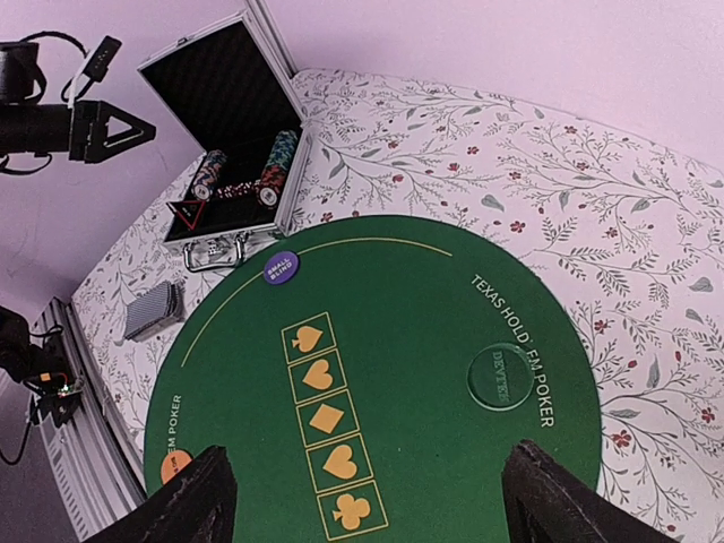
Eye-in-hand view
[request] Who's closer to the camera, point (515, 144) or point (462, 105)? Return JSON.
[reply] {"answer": "point (515, 144)"}
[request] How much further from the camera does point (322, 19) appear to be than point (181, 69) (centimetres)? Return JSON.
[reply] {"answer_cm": 16.0}
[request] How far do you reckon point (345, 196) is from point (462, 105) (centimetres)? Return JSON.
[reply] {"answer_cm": 23.8}
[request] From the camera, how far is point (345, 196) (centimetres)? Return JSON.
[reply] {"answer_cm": 50.1}
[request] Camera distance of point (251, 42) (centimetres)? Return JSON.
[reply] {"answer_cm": 44.4}
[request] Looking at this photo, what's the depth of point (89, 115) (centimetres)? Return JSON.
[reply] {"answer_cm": 31.9}
